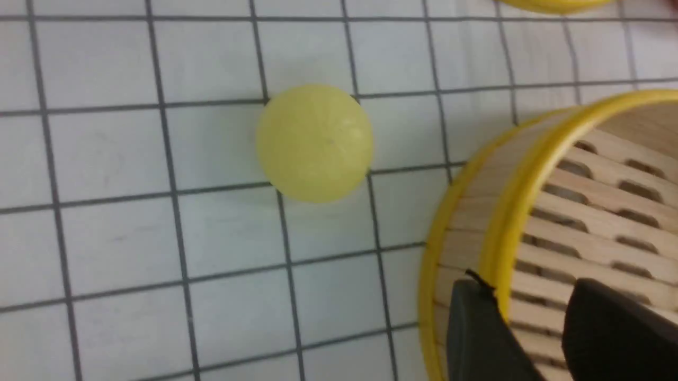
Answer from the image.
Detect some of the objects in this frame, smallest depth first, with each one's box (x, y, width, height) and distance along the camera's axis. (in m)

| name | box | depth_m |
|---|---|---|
| yellow plastic object | [418, 90, 260, 291] | 0.215 |
| yellow plastic object | [256, 84, 117, 119] | 0.218 |

